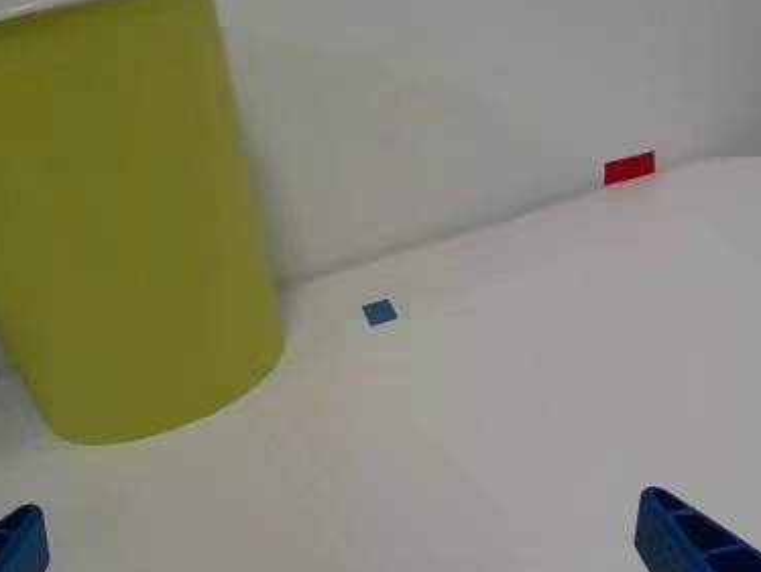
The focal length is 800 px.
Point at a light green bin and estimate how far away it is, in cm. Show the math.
Location: (90, 206)
Opposite edges: (28, 10), (123, 442)
Apparent size = √((123 − 28)² + (442 − 10)²) = 442 px
Physical size ≈ 23.2 cm
Distance from the camera = focal length × physical size / apparent size = 800 × 23.2 / 442 = 42.0 cm
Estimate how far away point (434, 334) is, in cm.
48.0
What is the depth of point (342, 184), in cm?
60.4
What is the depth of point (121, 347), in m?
0.426
